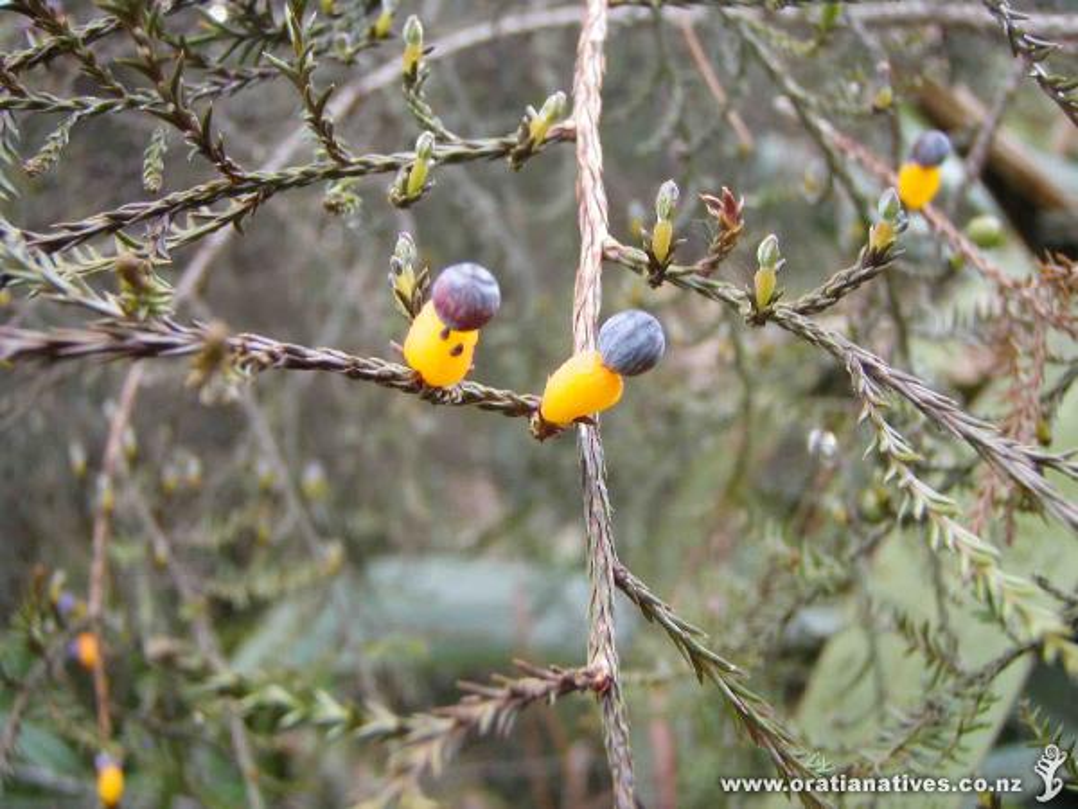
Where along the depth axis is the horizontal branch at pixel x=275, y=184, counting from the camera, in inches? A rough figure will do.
I'd estimate 4 inches.
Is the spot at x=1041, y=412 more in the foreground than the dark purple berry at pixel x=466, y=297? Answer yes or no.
No
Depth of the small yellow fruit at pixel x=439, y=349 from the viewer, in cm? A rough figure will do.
9 centimetres.
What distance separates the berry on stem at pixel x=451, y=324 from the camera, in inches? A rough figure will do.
Depth: 3 inches.
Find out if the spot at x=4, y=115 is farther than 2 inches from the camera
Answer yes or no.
Yes
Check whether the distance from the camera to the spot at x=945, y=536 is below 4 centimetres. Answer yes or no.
No
